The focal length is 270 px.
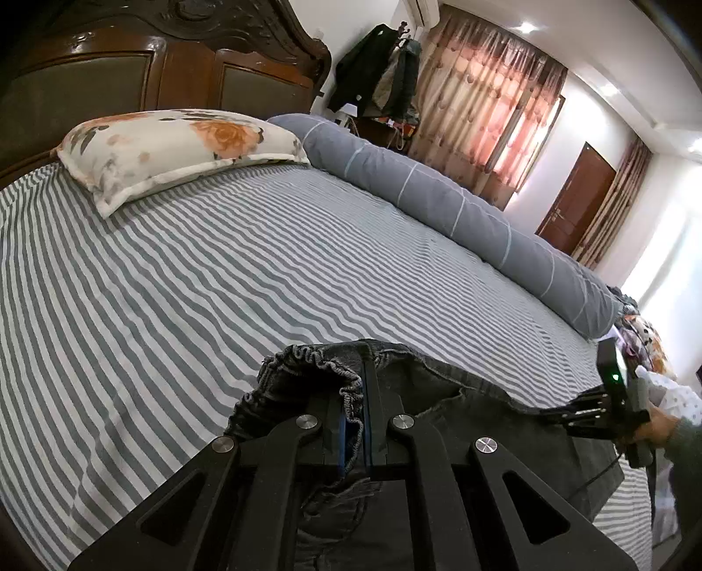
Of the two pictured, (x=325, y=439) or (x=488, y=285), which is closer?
(x=325, y=439)

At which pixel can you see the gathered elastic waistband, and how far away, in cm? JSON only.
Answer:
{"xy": [307, 360], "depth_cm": 10.0}

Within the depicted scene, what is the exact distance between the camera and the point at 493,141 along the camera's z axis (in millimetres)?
2463

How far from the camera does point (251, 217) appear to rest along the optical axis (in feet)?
1.319

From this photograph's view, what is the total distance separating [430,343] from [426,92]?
3348 mm

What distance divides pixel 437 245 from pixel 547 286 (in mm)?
456

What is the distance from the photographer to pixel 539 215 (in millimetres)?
2674

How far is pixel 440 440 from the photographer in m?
0.067

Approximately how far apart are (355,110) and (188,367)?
6.554 feet

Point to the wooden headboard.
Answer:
(176,66)

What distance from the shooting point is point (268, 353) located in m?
0.235

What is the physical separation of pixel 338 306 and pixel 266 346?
0.365 feet

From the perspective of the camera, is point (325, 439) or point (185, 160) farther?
point (185, 160)

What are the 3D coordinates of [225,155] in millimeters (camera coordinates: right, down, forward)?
(-251, -279, 438)

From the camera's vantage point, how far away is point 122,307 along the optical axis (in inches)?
7.43

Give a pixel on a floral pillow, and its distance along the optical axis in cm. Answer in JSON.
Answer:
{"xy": [176, 149], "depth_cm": 32.6}

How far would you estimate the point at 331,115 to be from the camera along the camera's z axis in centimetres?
169.4

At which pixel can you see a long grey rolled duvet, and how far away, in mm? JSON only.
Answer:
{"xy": [461, 211], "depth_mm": 758}

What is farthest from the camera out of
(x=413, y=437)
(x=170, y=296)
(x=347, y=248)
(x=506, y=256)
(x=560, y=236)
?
(x=560, y=236)

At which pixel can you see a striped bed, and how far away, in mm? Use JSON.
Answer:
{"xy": [246, 264], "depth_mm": 312}

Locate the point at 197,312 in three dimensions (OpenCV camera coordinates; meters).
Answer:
(-0.149, 0.016, 0.230)

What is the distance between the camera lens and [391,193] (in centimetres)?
77.8
